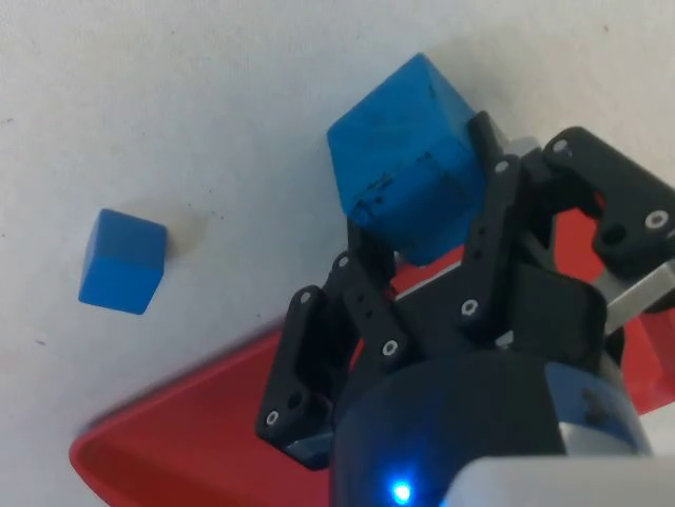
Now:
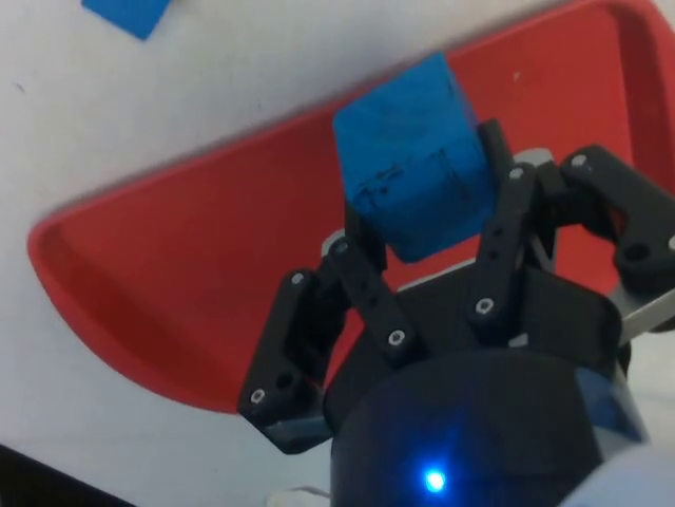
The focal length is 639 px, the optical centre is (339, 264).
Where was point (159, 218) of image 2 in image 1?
[183, 411]
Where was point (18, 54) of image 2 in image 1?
[32, 322]
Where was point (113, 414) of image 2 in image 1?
out of view
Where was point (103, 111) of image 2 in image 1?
[117, 346]
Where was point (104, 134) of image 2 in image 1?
[121, 362]
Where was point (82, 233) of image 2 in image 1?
[116, 435]
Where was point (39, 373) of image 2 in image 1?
out of view
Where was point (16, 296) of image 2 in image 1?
[67, 486]
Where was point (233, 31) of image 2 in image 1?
[220, 272]
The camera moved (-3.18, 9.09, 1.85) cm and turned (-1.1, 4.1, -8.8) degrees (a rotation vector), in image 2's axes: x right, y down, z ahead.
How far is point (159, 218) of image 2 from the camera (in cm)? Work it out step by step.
Match in image 1: (183, 411)
Lens distortion: small
Without the rotation = (183, 411) rotated by (1.1, -4.1, 8.8) degrees = (114, 372)
Disparity in y = 372 - 218 = 154 px
Pixels from centre = 372 - 264 = 108 px
Depth = (focal length * move down - pixels from centre * move ahead) / disparity = (639 * 9.09 - 108 * 1.85) / 154 = (5808.51 - 199.8) / 154 = 5608.71 / 154 = 36.4 cm
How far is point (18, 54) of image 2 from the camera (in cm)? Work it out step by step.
Match in image 1: (32, 322)
Lens distortion: small
Without the rotation = (32, 322) rotated by (1.1, -4.1, 8.8) degrees = (-31, 259)
Disparity in y = 259 - 54 = 205 px
Pixels from centre = 259 - 264 = -5 px
Depth = (focal length * move down - pixels from centre * move ahead) / disparity = (639 * 9.09 - (-5) * 1.85) / 205 = (5808.51 - (-9.25)) / 205 = 5817.76 / 205 = 28.4 cm
